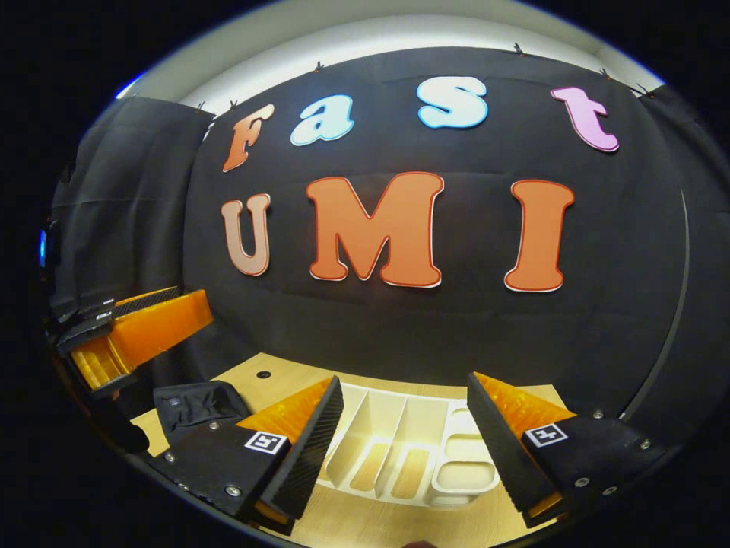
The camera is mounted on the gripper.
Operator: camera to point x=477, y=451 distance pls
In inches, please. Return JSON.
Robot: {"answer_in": 9.2}
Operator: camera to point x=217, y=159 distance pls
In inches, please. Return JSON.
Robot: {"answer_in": 30.6}
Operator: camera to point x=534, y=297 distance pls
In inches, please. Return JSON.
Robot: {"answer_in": 18.3}
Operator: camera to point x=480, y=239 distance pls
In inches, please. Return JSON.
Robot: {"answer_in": 19.2}
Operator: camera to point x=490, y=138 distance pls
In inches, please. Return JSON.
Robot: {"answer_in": 16.7}
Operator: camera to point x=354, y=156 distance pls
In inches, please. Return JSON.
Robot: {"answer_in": 22.2}
